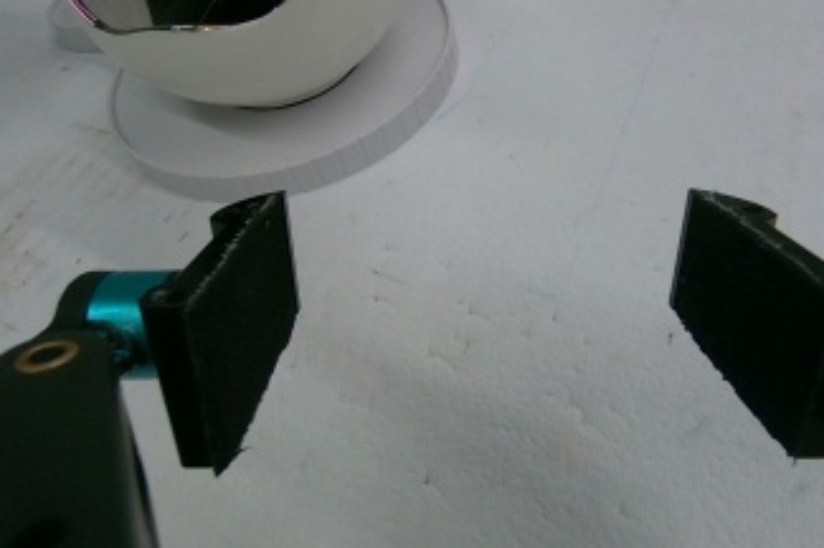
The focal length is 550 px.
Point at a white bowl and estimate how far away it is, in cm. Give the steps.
Location: (272, 59)
Edges: (90, 29), (386, 29)
Apparent size = 386 - 90 = 296 px
Actual size ≈ 10.4 cm
Depth = focal length · actual size / apparent size = 550 · 10.4 / 296 = 19.3 cm
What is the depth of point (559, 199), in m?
0.209
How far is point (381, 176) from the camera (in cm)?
22.8
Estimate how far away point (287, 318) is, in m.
0.115
